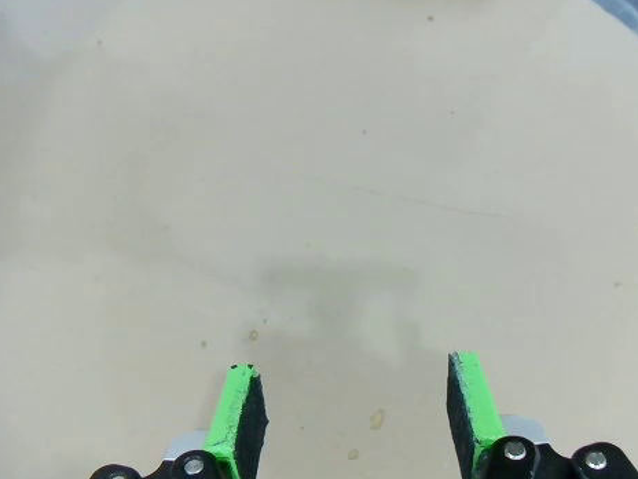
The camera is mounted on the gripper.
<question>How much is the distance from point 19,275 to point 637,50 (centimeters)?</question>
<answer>41.9 centimeters</answer>
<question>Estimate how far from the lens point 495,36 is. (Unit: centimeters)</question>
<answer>27.5 centimeters</answer>
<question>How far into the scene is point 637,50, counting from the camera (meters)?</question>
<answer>0.283 meters</answer>
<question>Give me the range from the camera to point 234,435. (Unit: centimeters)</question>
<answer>11.4 centimeters</answer>
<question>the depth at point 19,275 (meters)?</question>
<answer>0.244 meters</answer>
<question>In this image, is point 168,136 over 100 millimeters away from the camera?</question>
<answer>yes</answer>
